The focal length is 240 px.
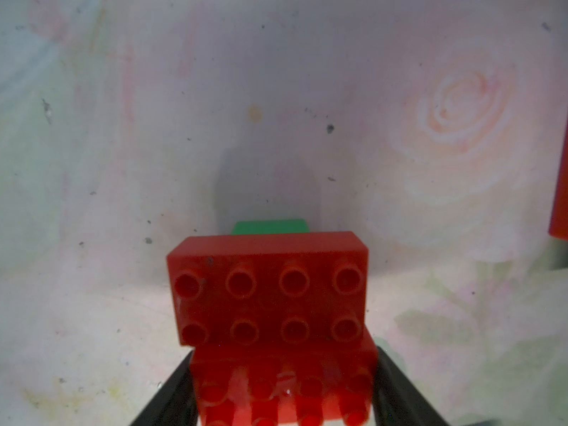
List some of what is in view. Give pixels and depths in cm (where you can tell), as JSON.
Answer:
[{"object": "red brick", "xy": [285, 383], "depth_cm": 7.7}, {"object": "green brick", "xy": [268, 227]}]

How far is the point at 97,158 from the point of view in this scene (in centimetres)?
10.4

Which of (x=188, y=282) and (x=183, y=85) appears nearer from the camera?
(x=188, y=282)

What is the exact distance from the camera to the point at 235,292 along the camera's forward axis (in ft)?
0.228

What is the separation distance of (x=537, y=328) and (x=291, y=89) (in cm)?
17.4

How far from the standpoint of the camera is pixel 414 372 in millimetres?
134

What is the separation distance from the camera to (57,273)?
0.114m

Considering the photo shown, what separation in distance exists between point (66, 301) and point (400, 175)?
0.173m

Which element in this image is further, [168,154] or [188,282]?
[168,154]

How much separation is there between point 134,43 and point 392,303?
0.525 ft

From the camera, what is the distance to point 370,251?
0.118m

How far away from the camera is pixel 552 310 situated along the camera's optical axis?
0.424 feet

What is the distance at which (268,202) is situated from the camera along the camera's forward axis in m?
0.111

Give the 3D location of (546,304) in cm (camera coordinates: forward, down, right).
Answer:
(12.8, 4.5, 13.9)

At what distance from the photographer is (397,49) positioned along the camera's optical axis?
0.328 ft

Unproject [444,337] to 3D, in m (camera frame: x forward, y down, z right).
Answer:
(0.130, 0.063, 0.087)

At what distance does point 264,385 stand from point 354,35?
125 mm

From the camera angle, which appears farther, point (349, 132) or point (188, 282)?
point (349, 132)
